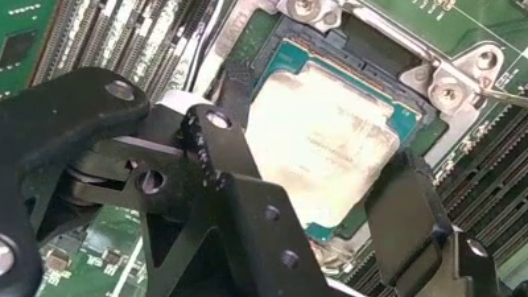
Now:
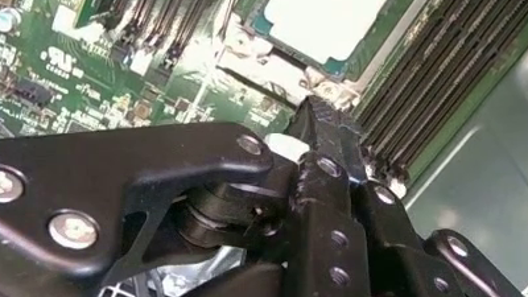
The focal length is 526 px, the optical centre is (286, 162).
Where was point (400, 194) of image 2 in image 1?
out of view
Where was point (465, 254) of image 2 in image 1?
on the gripper
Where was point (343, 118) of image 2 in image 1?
out of view
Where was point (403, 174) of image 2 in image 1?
out of view
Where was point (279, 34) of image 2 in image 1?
hidden
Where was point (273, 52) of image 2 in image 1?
hidden
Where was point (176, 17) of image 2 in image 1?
hidden
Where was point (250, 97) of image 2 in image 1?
hidden
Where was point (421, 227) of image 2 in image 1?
out of view
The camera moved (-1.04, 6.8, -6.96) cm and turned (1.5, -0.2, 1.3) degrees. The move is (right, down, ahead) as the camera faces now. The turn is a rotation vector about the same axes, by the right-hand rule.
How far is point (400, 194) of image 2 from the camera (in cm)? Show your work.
In image 1: out of view, so can't triangulate
Depth by eye ~ 25.7 cm
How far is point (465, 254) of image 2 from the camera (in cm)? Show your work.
In image 1: it moves with the camera, so can't triangulate
Depth by eye ~ 11.7 cm
